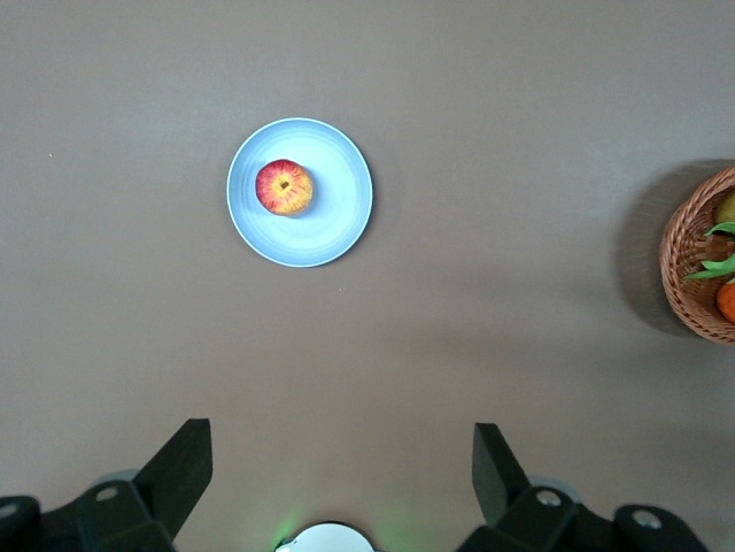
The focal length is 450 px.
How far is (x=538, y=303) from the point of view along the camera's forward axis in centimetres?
64.4

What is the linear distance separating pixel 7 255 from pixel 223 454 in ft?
1.466

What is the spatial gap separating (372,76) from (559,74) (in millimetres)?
249

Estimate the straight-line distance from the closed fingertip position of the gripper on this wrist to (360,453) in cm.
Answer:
57.6

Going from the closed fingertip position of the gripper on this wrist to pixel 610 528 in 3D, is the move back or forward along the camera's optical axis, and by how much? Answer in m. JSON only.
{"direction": "back", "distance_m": 0.063}

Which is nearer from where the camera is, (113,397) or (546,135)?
(546,135)

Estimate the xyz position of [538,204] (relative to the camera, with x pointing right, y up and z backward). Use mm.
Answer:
(233, 107, -619)

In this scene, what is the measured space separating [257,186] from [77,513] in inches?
19.92

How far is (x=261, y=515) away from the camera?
2.395 ft

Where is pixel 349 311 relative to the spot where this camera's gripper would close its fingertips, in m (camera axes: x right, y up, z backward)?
(-0.021, 0.018, -0.494)

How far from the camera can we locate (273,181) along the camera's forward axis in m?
0.565

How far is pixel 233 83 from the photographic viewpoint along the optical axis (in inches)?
23.92

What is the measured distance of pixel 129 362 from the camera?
690 mm

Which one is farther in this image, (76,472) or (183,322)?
(76,472)

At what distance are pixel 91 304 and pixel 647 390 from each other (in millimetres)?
851

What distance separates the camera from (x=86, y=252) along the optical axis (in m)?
0.660

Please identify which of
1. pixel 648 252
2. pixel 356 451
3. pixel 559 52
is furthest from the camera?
pixel 356 451

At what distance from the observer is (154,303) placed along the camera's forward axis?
0.670 metres

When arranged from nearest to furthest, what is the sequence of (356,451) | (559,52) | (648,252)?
(559,52) < (648,252) < (356,451)

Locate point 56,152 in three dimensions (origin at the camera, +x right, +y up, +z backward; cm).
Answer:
(-45.3, 18.5, -63.5)

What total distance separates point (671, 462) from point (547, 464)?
0.188m

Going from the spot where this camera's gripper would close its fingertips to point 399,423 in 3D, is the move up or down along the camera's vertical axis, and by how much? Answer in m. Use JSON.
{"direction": "down", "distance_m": 0.158}

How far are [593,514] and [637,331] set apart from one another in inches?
24.99

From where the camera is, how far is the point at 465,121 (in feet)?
1.980

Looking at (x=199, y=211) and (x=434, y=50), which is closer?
(x=434, y=50)

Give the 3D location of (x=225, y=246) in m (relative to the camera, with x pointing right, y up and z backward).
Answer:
(-0.213, 0.050, -0.650)

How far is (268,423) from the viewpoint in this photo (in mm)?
699
